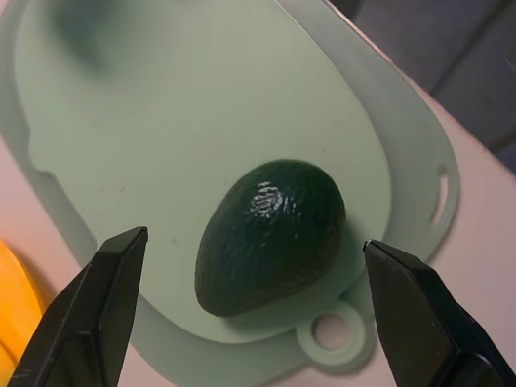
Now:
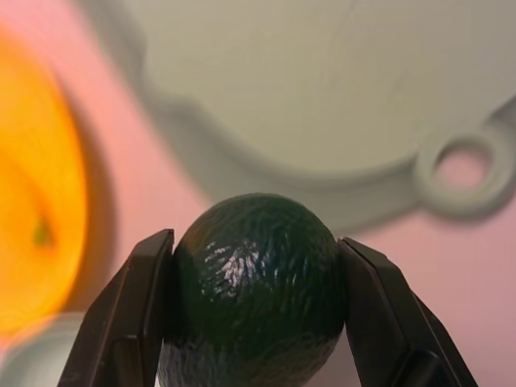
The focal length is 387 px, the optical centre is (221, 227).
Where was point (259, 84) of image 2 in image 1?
[181, 273]
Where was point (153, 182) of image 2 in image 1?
hidden
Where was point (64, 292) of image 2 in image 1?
out of view
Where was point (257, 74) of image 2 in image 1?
[179, 266]
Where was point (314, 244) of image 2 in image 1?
on the gripper
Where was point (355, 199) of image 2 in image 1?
[259, 359]
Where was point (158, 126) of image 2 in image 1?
hidden
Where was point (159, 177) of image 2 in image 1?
hidden
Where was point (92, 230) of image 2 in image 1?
hidden
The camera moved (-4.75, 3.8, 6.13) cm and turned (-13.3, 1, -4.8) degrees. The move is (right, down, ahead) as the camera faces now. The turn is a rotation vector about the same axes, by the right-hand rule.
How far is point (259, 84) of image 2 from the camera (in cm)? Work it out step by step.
Same point in image 1: (181, 273)
Lens distortion: small
Corrected for the turn = (181, 273) rotated by (13.3, -1, 4.8) degrees = (174, 179)
Disparity in y = 179 - 84 = 95 px
Pixels from centre = 179 - 227 = -48 px
Depth = (focal length * move down - pixels from centre * move ahead) / disparity = (387 * 3.8 - (-48) * 6.13) / 95 = (1470.6 - (-294.24)) / 95 = 1764.84 / 95 = 18.6 cm
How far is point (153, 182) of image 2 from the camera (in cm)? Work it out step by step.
Same point in image 1: hidden, so can't triangulate
Estimated depth ≈ 21.4 cm
